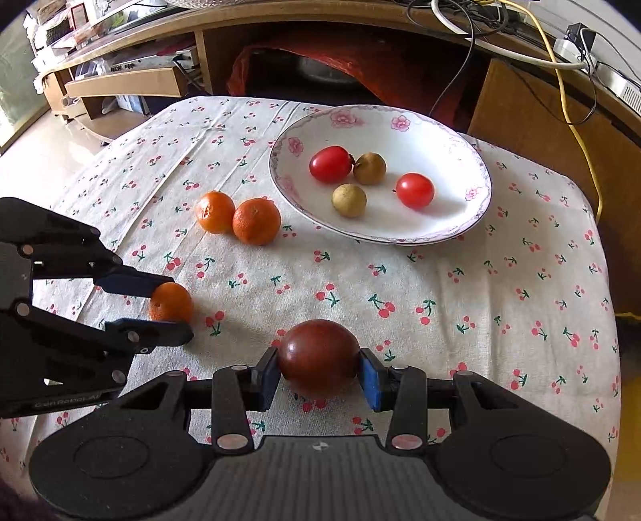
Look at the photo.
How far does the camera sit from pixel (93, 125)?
The camera is 65.3 centimetres from pixel (93, 125).
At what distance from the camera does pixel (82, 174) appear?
It's 28.7 centimetres away.
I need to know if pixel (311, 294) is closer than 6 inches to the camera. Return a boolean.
False
